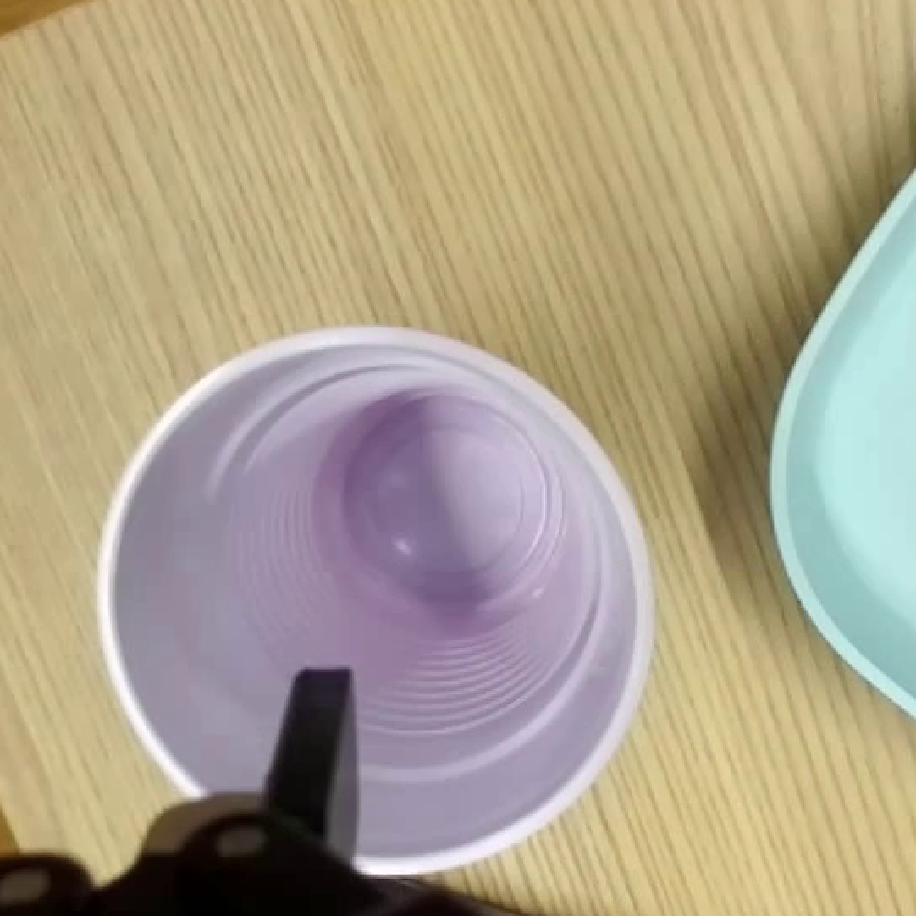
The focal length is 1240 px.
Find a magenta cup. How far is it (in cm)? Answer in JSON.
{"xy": [373, 524], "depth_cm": 32.1}
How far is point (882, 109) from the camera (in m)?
0.293
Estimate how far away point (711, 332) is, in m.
0.309
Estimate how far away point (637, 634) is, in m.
0.204
